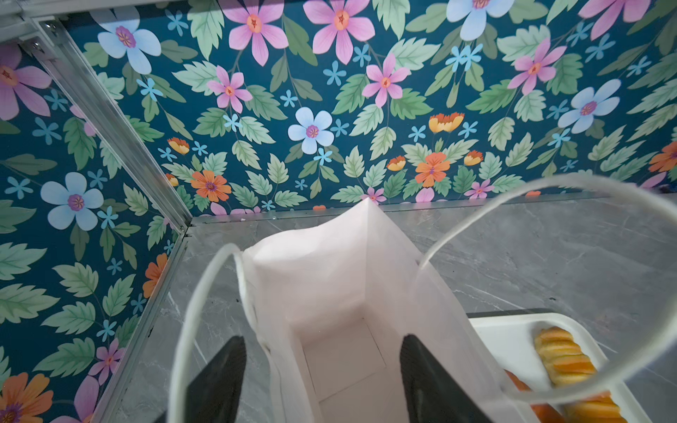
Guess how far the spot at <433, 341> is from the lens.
0.178 metres
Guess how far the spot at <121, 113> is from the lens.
0.421 metres
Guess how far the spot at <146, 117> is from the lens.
0.427 metres
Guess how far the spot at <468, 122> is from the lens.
0.440 metres
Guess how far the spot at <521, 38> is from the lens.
0.351 metres
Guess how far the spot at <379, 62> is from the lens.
0.372 metres
